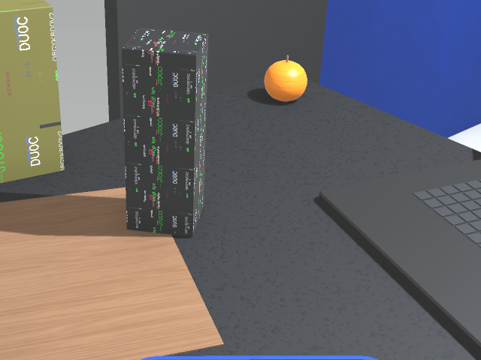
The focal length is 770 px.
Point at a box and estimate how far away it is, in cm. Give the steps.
Position in the image: (164, 129)
Edges: (160, 232), (165, 30)
Size in the image = sqrt((165 - 160)^2 + (232 - 30)^2) = 202 px
Physical size ≈ 20.7 cm
Depth = focal length * physical size / size in the image = 770 * 20.7 / 202 = 78.9 cm
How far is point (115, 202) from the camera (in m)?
0.852
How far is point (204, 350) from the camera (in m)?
0.647
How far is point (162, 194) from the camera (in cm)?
77.7
